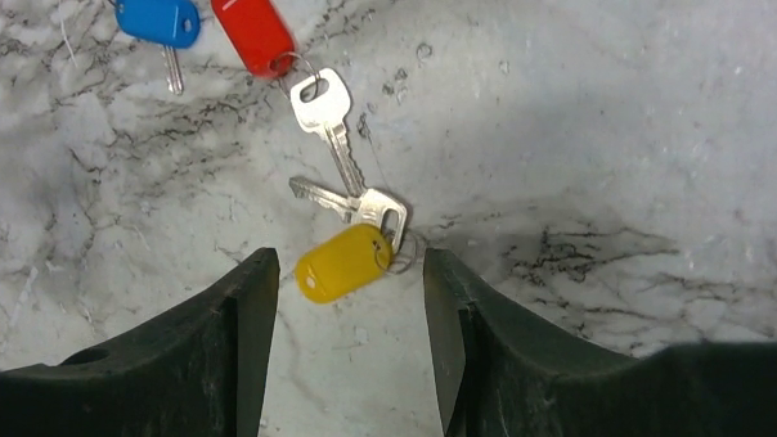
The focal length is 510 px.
<question>From the camera's view, does the yellow-tagged key near column 353, row 260 sit to the right or to the left of the glossy blue-tagged key near column 153, row 16? Return JSON.</question>
<answer>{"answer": "right"}</answer>
<question>After a forward step of 3.3 inches, would the gripper's fingertips sit beyond the glossy blue-tagged key near column 153, row 16? Return JSON.</question>
<answer>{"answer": false}</answer>
<question>Vertical direction only, in the image: which way is the yellow-tagged key near column 353, row 260 from the red-tagged key near column 252, row 25, up or down? Return JSON.</question>
<answer>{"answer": "down"}</answer>
<question>Determine whether the gripper lies to the right or left of the red-tagged key near column 252, row 25 in image coordinates. Return JSON.</question>
<answer>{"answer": "right"}</answer>
<question>Which direction on screen, down or up, brings the yellow-tagged key near column 353, row 260 to the glossy blue-tagged key near column 153, row 16? Return JSON.</question>
<answer>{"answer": "up"}</answer>
